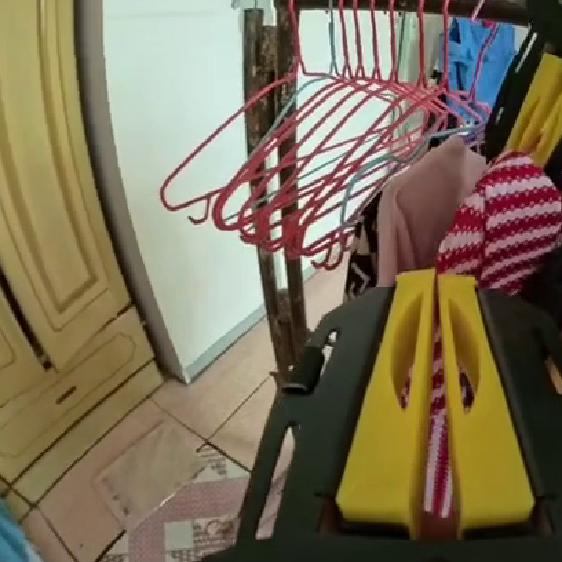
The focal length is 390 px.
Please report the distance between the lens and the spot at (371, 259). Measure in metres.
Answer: Depth: 0.46 m.
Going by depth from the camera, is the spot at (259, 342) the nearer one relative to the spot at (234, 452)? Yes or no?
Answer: no
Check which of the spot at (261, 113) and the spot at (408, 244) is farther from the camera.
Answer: The spot at (261, 113), it's more distant.
